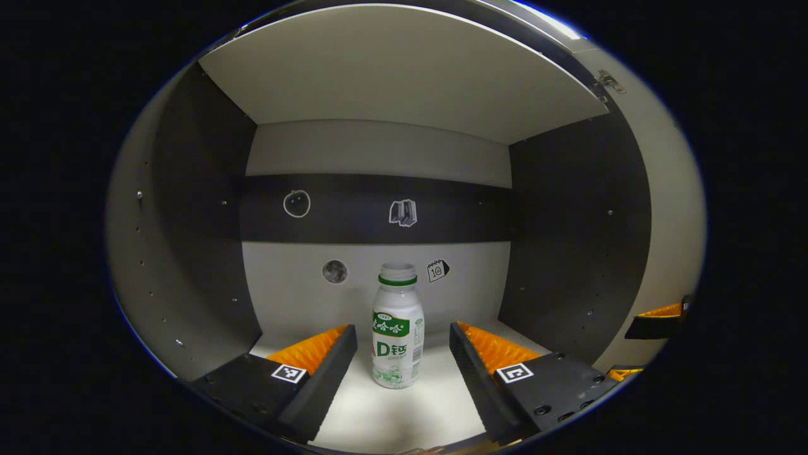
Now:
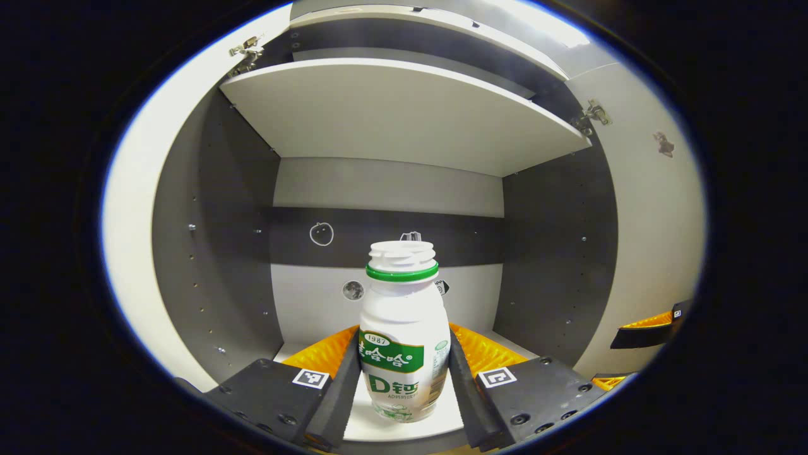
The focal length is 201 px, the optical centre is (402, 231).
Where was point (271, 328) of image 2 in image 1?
[245, 318]
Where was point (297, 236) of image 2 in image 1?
[270, 208]
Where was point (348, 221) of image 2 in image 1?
[330, 189]
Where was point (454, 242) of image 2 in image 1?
[454, 215]
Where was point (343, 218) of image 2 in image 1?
[324, 186]
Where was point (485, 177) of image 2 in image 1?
[490, 143]
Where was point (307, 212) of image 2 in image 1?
[281, 180]
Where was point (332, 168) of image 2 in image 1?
[313, 131]
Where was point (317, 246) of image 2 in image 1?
[292, 218]
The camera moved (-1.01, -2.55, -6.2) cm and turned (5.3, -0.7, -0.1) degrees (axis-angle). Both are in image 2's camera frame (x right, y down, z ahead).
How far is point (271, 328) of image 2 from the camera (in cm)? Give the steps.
In image 1: (245, 318)
Lens distortion: too large to triangulate
Estimated depth ≈ 27.3 cm
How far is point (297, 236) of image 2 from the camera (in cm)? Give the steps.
In image 1: (270, 208)
Lens distortion: too large to triangulate
Estimated depth ≈ 32.8 cm
